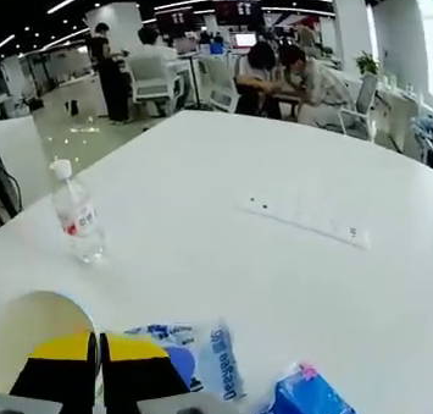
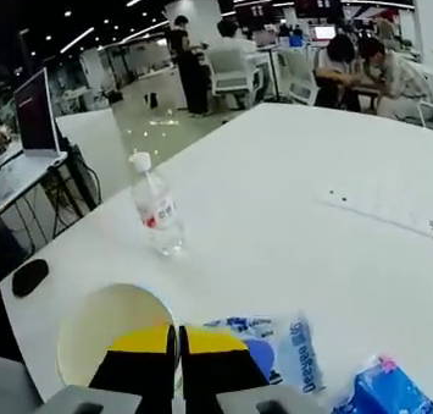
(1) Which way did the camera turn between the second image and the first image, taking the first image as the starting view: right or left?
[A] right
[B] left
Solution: [B]
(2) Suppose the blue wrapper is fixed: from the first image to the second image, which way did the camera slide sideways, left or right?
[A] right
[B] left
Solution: [B]
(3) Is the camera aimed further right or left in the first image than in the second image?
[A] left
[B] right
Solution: [B]
